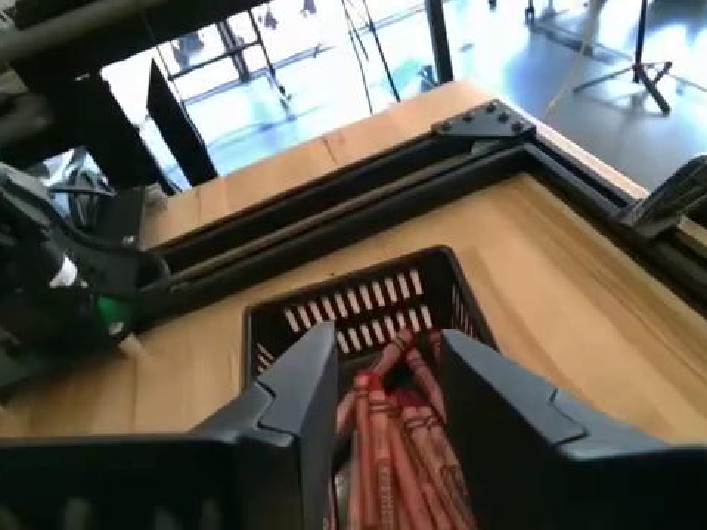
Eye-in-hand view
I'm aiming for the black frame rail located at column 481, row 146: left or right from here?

Right

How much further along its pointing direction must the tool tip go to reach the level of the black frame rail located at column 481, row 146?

Roughly 27.4 cm

